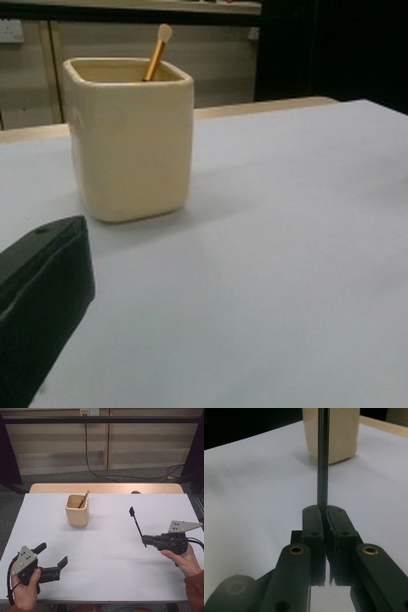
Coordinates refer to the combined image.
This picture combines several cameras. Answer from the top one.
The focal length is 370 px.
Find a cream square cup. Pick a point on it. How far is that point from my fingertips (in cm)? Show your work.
Where the fingertips would meet: at (263, 228), depth ≈ 11.4 cm
Cream square cup: at (129, 135), depth ≈ 25.2 cm
Forward = object depth - fingertip depth = 25.2 - 11.4 = 13.8 cm
Right of the fingertips ≈ -7.9 cm
Down from the fingertips ≈ -5.5 cm
Distance = √(forward² + right² + down²) = √(13.8² + (-7.9)² + (-5.5)²) = 16.8 cm
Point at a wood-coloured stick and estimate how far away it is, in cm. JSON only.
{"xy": [159, 53], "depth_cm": 30.3}
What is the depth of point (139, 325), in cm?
21.2
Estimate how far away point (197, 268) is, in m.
0.259
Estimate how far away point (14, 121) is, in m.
1.366
